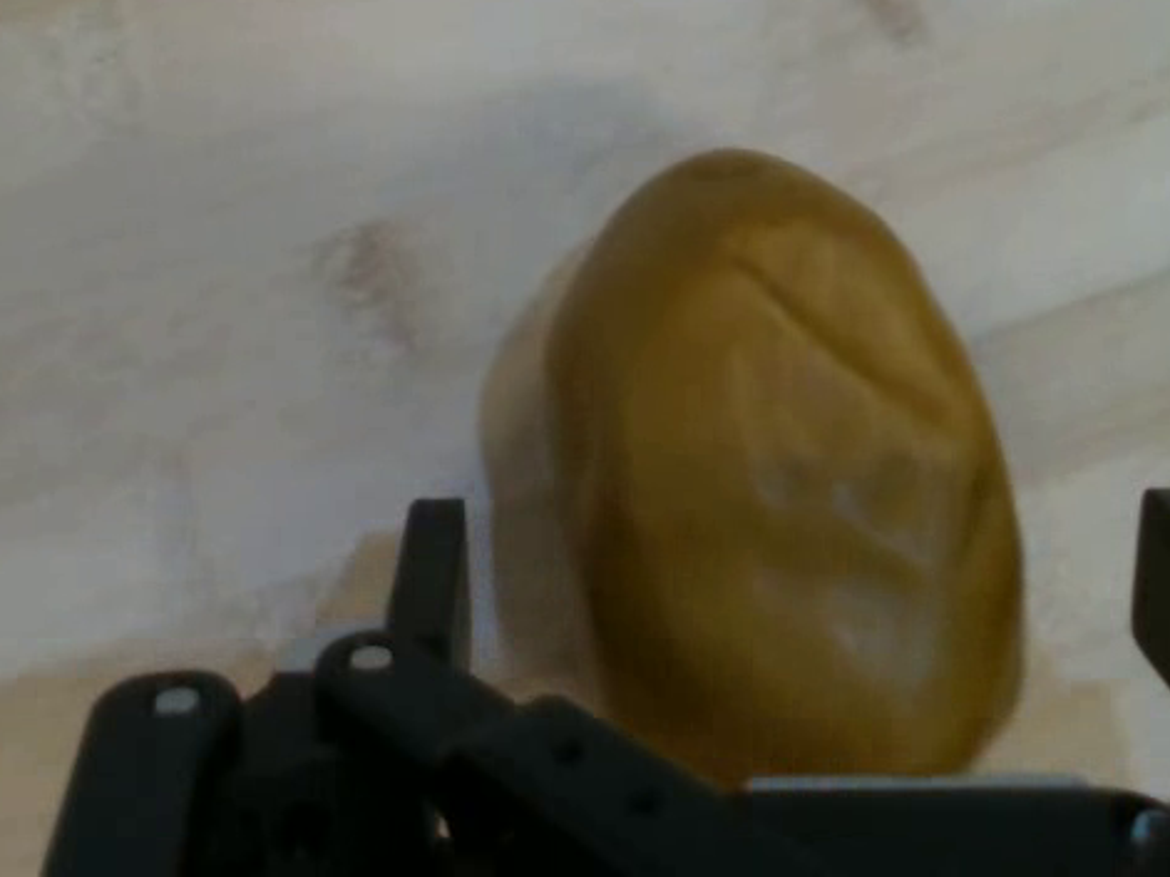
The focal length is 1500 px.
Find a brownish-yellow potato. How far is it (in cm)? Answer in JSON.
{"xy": [788, 490], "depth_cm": 17.8}
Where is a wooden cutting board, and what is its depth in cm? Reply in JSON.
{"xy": [192, 80], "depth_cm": 24.2}
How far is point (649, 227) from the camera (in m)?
0.199
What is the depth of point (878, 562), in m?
0.176
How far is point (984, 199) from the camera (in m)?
0.247
